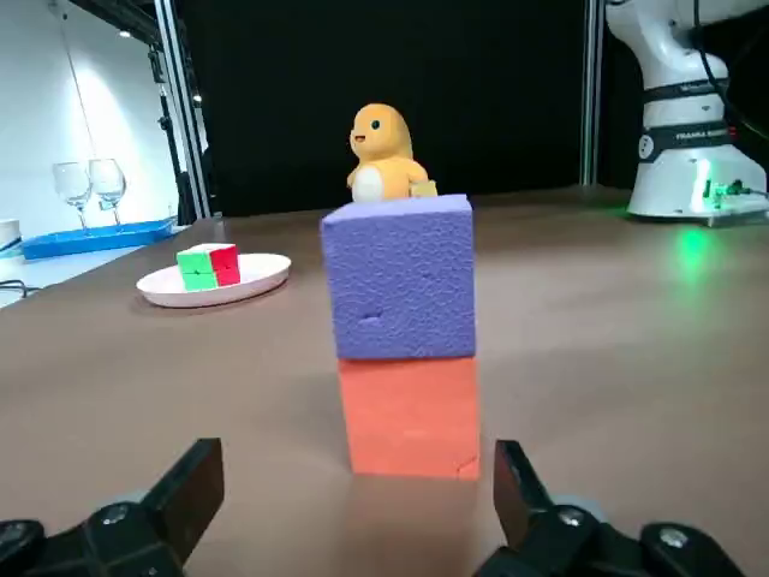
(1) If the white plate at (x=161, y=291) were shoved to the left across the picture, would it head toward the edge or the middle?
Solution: the edge
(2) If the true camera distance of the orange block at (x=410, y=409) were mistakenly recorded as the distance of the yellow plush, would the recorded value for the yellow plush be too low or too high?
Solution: too low
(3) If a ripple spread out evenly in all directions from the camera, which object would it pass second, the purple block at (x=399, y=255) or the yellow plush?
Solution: the yellow plush
